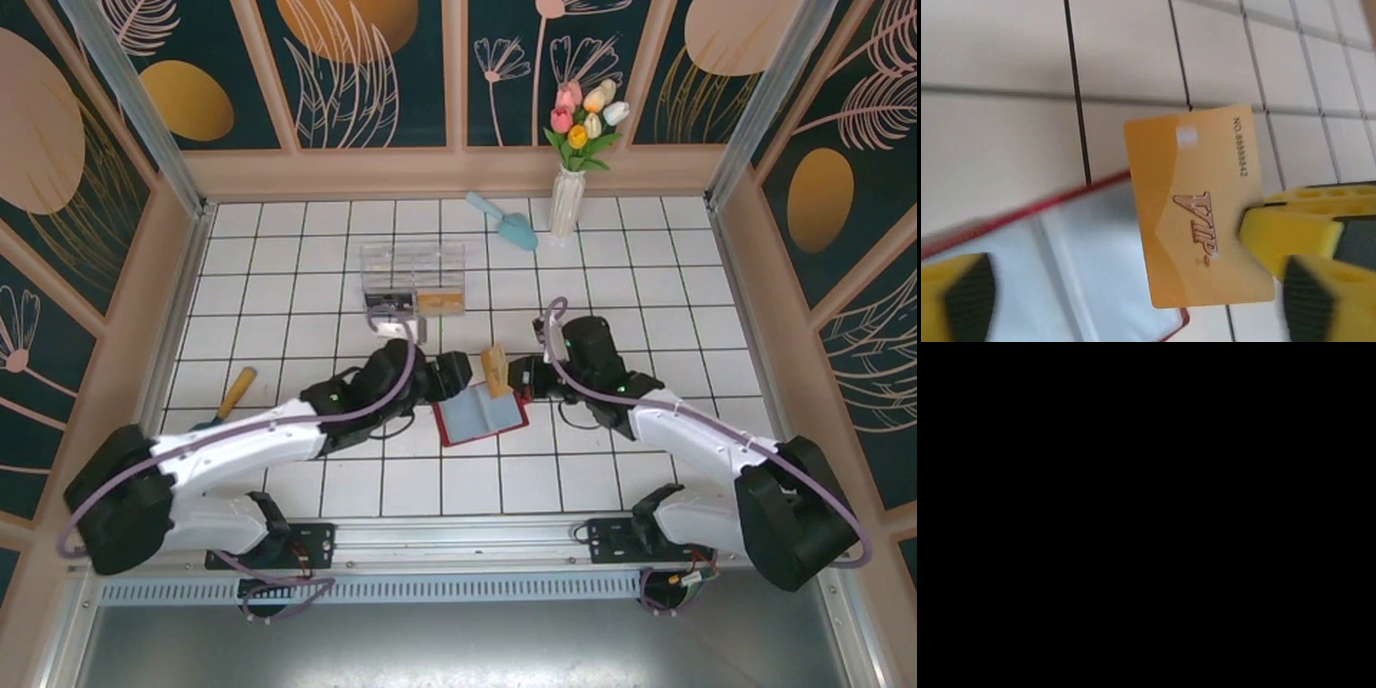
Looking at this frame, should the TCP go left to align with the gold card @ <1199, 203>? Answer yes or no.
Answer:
no
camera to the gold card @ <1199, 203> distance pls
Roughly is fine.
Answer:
The gold card @ <1199, 203> sits about 179 millimetres away.
